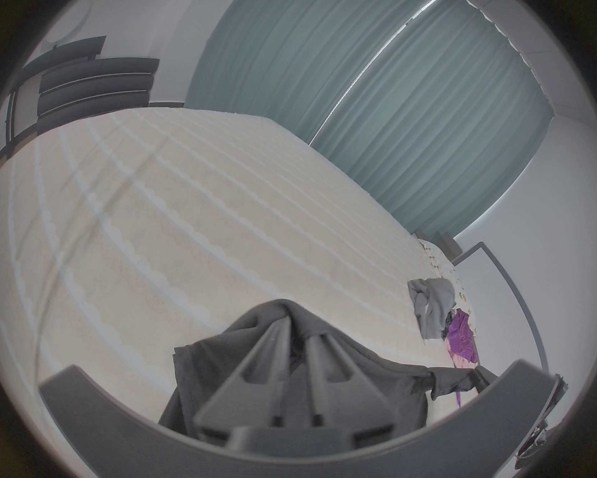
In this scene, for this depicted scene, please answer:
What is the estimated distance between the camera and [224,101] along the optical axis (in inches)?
49.09

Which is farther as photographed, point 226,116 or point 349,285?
point 226,116

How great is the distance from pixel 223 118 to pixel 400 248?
0.98 metres

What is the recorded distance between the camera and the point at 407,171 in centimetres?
116.2

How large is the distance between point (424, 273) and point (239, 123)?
1146mm

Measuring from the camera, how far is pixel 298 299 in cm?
22.3

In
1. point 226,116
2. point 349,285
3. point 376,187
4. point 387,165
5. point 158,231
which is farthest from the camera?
point 376,187

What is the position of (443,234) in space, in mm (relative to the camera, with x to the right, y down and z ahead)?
(1528, -42, 1322)

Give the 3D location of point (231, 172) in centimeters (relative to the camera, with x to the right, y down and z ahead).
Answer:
(-14.5, -14.4, 32.4)

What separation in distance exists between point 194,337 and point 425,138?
1677 millimetres

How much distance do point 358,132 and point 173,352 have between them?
5.041 ft

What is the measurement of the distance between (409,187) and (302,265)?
1.46 metres

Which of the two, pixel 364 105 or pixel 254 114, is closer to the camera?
pixel 364 105

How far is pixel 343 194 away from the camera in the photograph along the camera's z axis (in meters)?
0.67

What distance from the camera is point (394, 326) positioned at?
11.71 inches

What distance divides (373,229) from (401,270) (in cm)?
18.8

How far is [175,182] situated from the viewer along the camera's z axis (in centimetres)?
22.3

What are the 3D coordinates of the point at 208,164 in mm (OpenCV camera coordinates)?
(-190, -157, 299)

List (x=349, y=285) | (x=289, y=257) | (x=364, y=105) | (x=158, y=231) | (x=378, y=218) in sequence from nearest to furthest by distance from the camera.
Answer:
1. (x=158, y=231)
2. (x=289, y=257)
3. (x=349, y=285)
4. (x=378, y=218)
5. (x=364, y=105)

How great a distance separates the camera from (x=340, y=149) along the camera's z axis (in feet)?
4.12

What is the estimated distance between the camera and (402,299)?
0.39 metres

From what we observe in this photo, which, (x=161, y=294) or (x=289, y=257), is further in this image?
(x=289, y=257)

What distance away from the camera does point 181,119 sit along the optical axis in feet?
1.20
